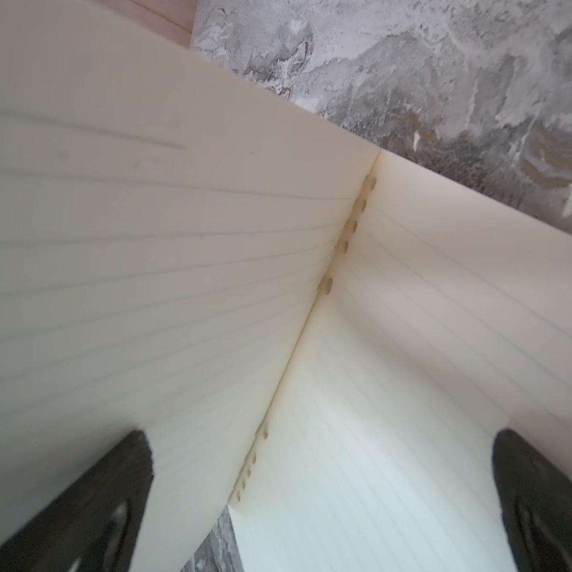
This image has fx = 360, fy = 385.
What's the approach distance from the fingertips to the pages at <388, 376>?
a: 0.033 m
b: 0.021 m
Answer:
a
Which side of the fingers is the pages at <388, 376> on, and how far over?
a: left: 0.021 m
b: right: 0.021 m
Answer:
b
